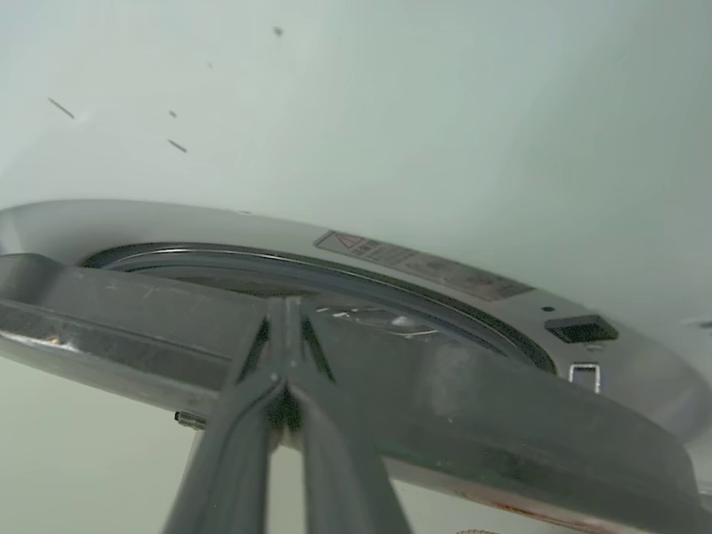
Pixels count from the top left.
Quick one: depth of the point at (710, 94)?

3.7 inches.

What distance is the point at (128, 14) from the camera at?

3.6 inches.

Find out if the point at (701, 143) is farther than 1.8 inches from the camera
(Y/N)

Y.

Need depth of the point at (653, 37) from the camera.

3.4 inches.

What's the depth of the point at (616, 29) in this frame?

3.4 inches.

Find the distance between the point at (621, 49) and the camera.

3.5 inches.

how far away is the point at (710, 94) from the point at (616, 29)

1.0 inches.

